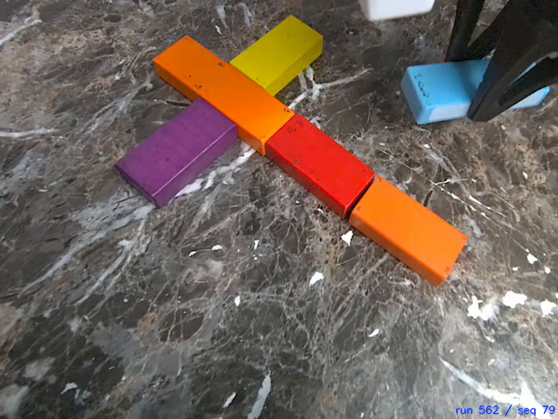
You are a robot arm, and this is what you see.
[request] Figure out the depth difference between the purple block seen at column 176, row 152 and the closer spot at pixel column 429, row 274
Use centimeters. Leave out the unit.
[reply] 3.4
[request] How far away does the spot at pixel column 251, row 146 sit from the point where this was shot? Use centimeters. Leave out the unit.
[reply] 24.5
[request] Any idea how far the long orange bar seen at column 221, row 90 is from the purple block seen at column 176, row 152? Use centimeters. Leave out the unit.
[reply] 4.7
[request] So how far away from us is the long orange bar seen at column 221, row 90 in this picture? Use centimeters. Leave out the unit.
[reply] 24.6
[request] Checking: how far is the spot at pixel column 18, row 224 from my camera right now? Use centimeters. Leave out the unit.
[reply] 23.0
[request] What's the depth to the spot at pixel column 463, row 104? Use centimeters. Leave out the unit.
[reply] 19.7
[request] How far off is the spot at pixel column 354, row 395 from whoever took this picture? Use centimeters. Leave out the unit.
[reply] 18.4
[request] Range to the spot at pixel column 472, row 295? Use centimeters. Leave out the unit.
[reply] 20.0
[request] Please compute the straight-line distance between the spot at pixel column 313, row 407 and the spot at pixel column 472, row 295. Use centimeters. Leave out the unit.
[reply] 10.0
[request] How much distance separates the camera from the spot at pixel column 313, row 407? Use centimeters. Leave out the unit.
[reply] 18.4
